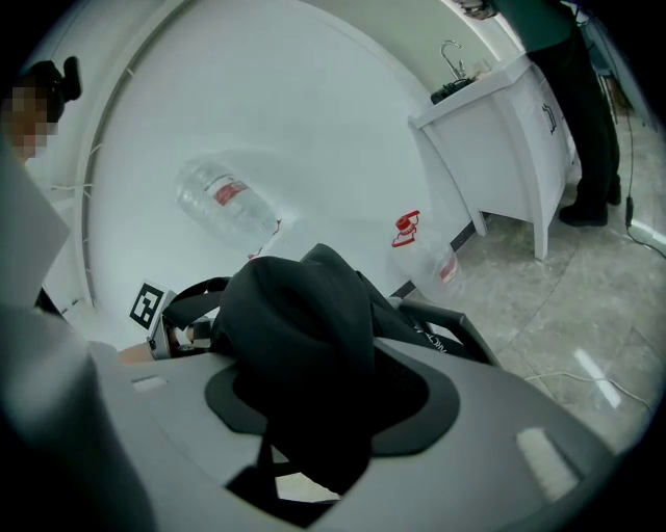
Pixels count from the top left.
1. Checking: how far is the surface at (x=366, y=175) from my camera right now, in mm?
698
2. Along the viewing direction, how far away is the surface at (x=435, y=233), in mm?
615
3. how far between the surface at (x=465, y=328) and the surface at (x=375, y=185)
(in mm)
730
